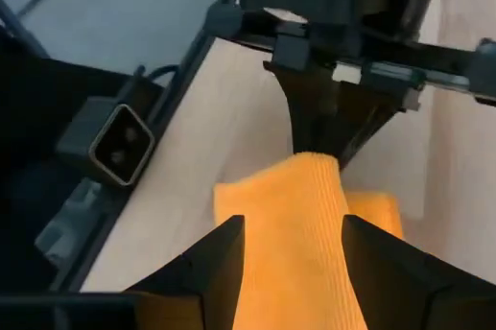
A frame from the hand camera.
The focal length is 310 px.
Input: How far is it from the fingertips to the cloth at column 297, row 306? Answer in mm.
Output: about 68mm
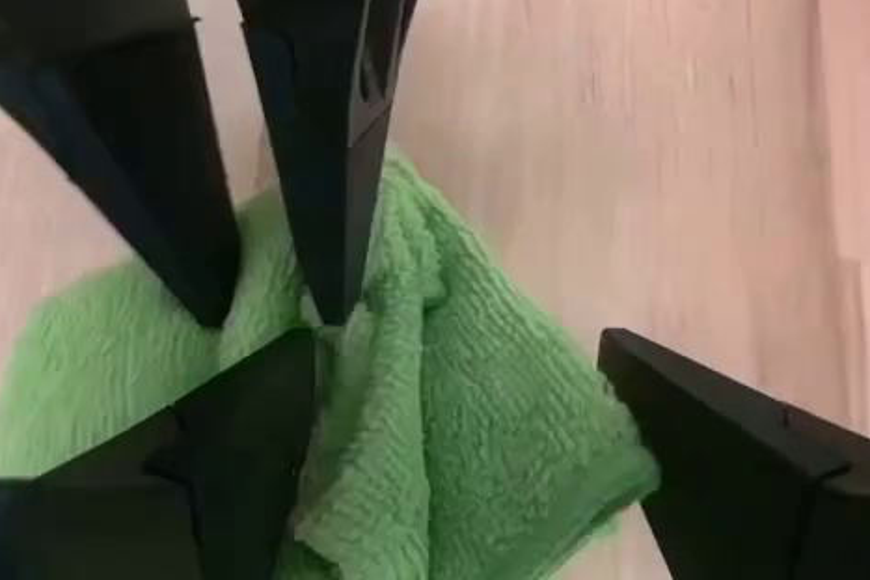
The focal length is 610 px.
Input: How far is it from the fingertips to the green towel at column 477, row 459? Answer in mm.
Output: about 19mm
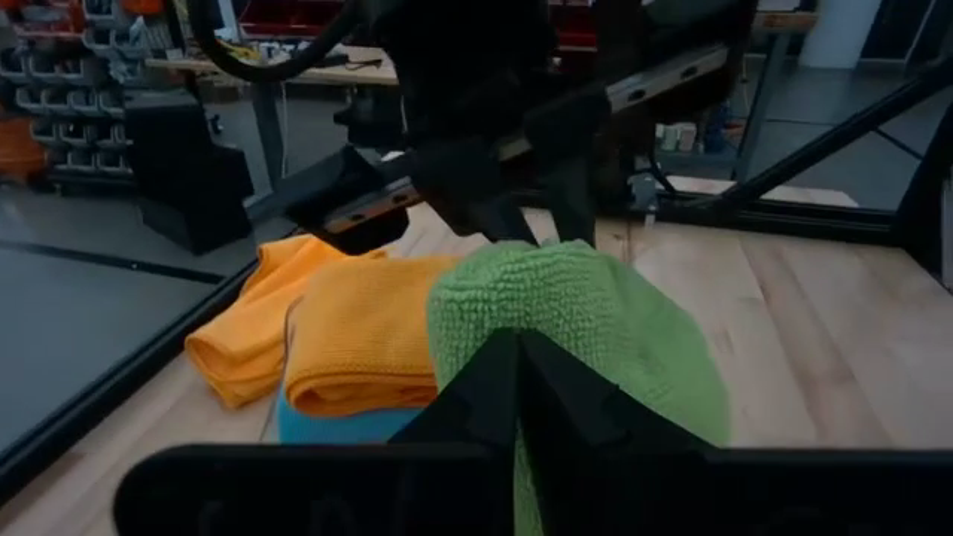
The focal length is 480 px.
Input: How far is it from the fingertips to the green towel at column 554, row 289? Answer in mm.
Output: about 17mm
